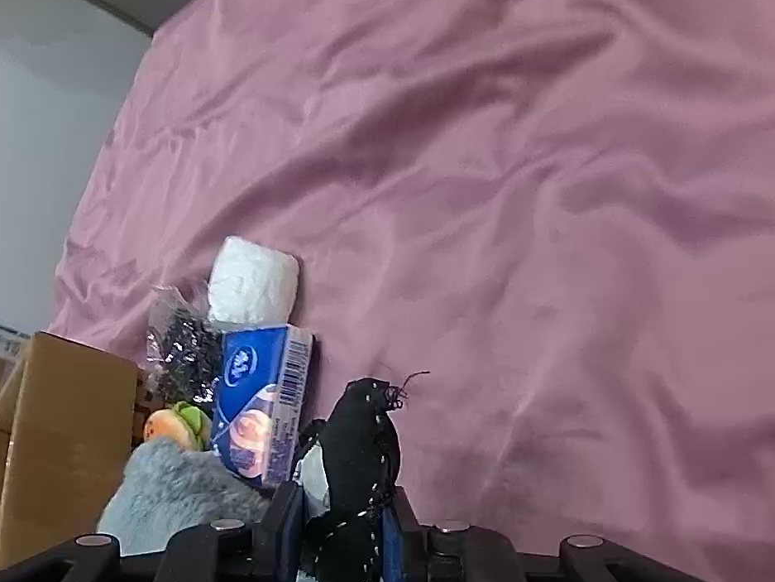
Suppose a robot must pull the box seen at (263, 381), not push it, so it lines up with the image centre. Which side of the box seen at (263, 381) should the gripper hold, right or left?

Right.

Where would the box seen at (263, 381) land, bottom or top, once the image is given a quarter-turn counterclockwise?

Bottom.

If the robot shifts sideways to the camera's left, does it go toward or away from the white cloth seen at (253, 280)?

Toward.

